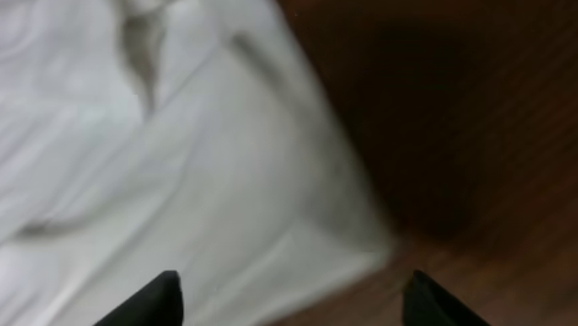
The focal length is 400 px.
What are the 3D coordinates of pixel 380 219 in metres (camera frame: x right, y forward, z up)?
(0.036, 0.158, -0.022)

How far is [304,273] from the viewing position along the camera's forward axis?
0.550 feet

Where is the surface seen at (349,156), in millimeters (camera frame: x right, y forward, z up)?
(25, 165, 3)

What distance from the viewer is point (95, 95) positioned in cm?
22.3

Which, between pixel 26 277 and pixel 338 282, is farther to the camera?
pixel 26 277

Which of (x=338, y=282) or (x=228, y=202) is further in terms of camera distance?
(x=228, y=202)

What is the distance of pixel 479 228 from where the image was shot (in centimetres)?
14.4

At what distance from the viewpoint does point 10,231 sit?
0.799 ft

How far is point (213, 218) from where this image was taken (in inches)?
7.40

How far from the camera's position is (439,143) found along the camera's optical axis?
0.152 m

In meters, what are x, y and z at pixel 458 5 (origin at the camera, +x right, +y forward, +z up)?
(0.066, 0.154, 0.062)

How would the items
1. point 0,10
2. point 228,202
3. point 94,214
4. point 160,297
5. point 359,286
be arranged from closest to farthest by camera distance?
point 160,297
point 359,286
point 228,202
point 94,214
point 0,10

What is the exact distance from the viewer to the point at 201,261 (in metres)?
0.188

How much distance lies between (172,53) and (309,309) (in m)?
0.143

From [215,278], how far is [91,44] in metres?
0.153

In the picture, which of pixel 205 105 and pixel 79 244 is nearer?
pixel 205 105

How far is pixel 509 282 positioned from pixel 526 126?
5.5 cm

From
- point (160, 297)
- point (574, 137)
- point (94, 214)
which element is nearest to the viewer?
point (160, 297)

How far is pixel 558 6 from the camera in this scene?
0.140m

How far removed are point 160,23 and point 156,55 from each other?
18mm

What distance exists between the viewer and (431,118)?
0.505 feet

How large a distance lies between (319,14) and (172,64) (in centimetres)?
8.1

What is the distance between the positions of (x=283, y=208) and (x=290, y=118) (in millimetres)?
40
